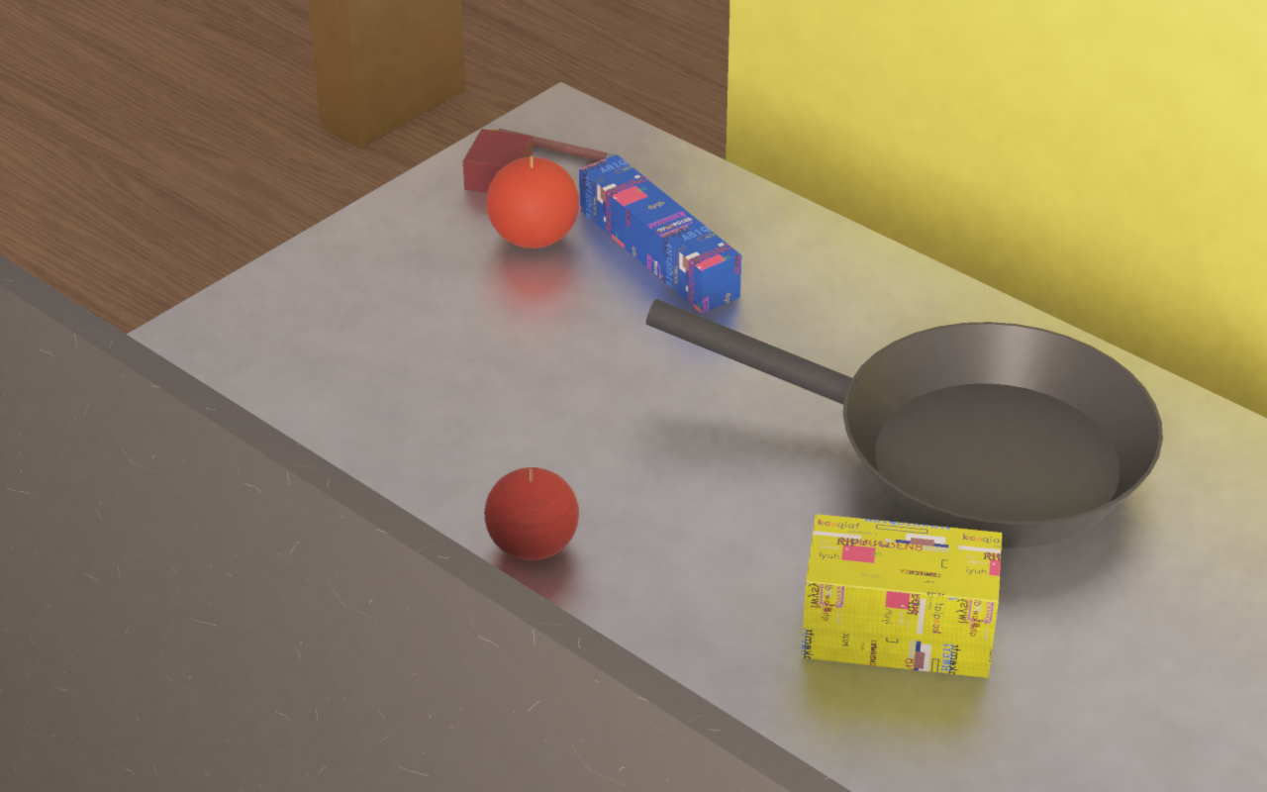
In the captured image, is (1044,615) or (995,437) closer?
(1044,615)

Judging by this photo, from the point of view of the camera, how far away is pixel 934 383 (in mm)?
1906

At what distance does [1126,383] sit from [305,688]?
2.355ft

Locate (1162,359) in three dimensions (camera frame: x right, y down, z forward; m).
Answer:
(0.504, -0.034, 2.293)

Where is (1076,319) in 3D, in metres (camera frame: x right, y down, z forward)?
(0.431, -0.075, 2.343)

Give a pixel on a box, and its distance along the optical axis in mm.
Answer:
[902, 595], 1629 mm

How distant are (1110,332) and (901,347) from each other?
0.499 meters

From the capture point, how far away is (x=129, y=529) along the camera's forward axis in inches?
60.88

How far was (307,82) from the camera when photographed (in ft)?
11.569

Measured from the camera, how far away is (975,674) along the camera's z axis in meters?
1.665

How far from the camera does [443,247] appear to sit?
2066 millimetres

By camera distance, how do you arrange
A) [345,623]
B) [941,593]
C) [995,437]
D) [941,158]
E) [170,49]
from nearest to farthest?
[345,623], [941,593], [995,437], [941,158], [170,49]

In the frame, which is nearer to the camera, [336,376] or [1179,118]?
[336,376]

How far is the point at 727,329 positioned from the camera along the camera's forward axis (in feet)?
6.137

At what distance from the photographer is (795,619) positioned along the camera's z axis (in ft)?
5.617

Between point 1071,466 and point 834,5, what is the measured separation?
0.697 m

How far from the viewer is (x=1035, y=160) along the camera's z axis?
2.280 meters

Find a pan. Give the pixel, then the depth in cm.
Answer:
[977, 422], 187.6 cm

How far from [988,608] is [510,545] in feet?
1.137
